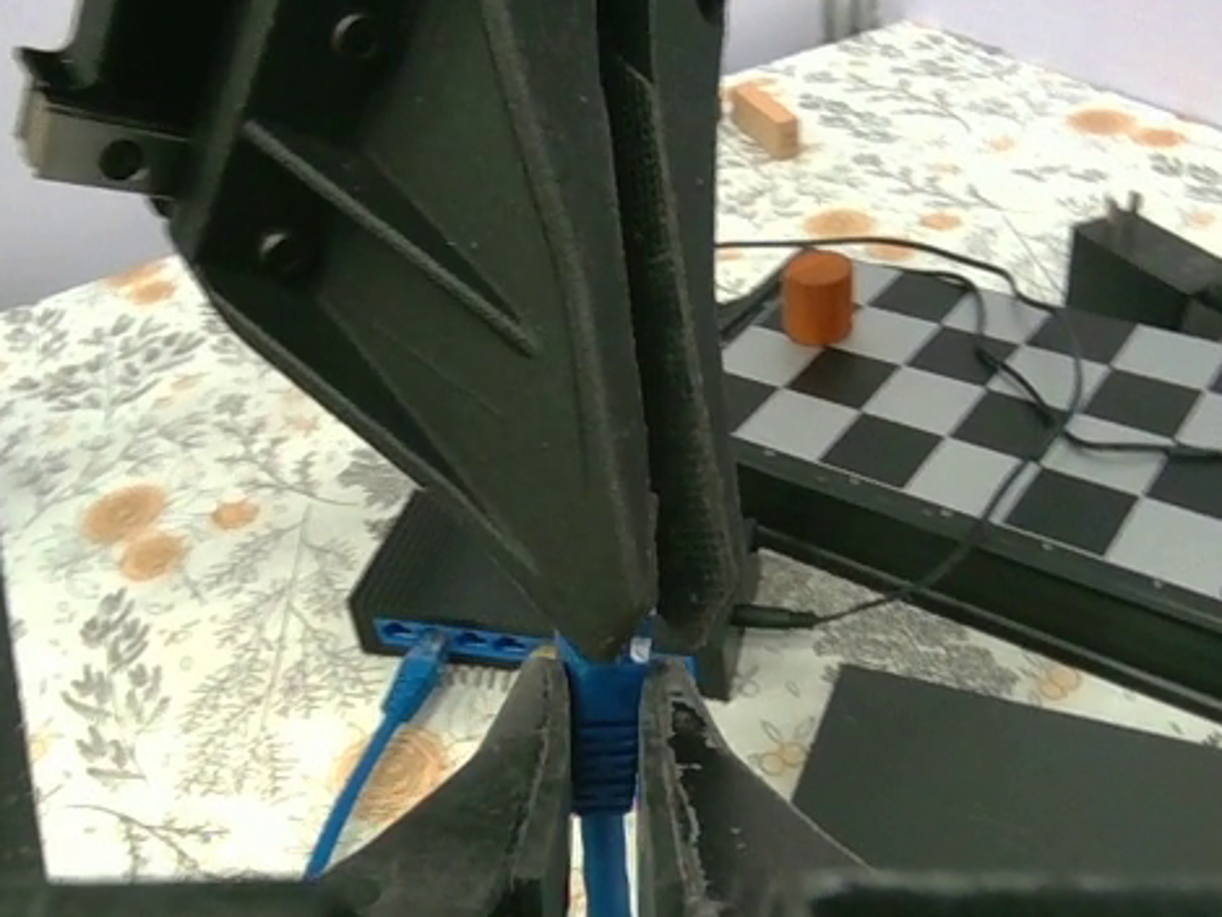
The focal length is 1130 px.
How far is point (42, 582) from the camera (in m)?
0.481
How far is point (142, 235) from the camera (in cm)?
74.4
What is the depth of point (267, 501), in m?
0.503
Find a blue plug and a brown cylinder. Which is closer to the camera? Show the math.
Blue plug: pixel (605, 746), depth ≈ 10.9 cm
Brown cylinder: pixel (819, 295), depth ≈ 45.9 cm
Comparison: 10.9 < 45.9
Closer to the camera: blue plug
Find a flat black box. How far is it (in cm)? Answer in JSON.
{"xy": [1113, 793], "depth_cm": 31.3}
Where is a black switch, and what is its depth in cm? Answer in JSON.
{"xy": [452, 590], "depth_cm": 40.8}
